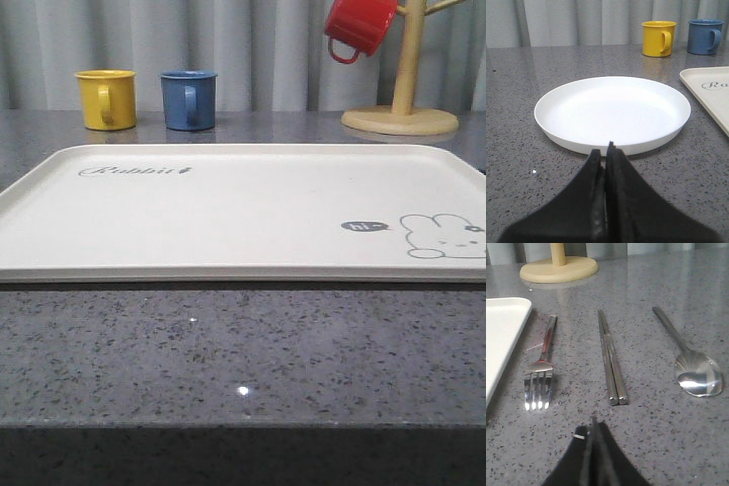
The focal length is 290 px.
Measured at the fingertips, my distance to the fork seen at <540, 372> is 142 mm.
